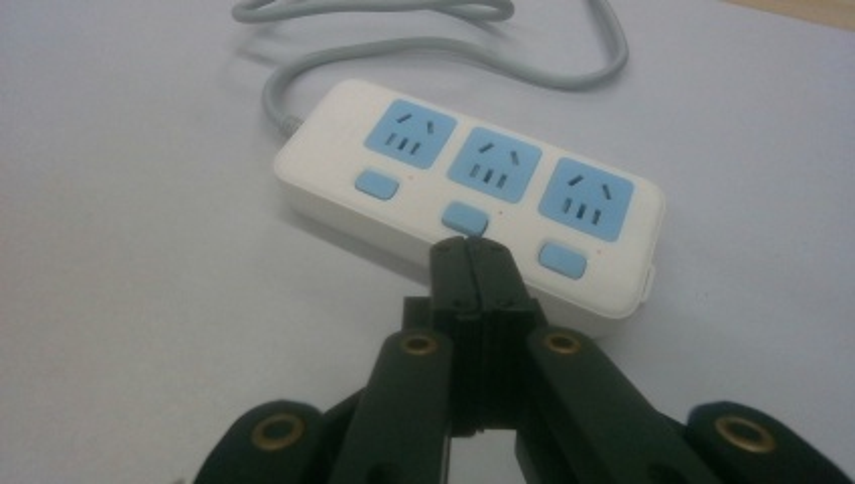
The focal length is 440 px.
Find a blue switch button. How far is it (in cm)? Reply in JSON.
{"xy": [559, 257], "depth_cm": 17.1}
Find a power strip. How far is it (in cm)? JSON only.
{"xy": [404, 172], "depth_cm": 19.1}
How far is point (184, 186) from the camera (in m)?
0.23
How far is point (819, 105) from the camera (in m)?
0.25
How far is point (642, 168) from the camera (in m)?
0.23
